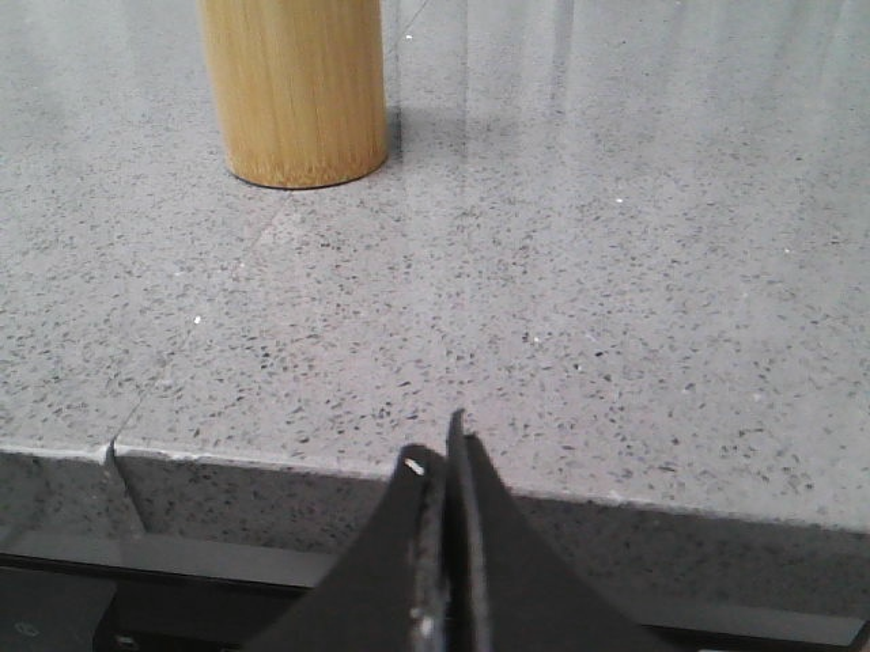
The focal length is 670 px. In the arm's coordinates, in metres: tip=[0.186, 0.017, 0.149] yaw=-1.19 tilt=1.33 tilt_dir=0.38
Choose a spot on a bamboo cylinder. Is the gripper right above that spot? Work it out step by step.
Bamboo cylinder: at (294, 64)
Where the gripper would land: (457, 629)
Gap right in the picture ≈ -0.057 m
Gap up in the picture ≈ 0.207 m
Picture right, in the arm's axes = (cos(yaw), sin(yaw)) = (cos(-1.19), sin(-1.19)) = (0.372, -0.928)
Picture up, in the arm's axes = (-sin(yaw), cos(yaw)) = (0.928, 0.372)
Move = gap right * picture right + gap up * picture up = -0.057 * (0.372, -0.928) + 0.207 * (0.928, 0.372) = (0.171, 0.130) m
New position = tip + move = (0.186, 0.017) + (0.171, 0.130) = (0.357, 0.147) m
Distance to move = sqrt(0.171^2 + 0.130^2) = 0.215 m
Lined up (within 0.02 m)? 0.215 >= 0.02, so no
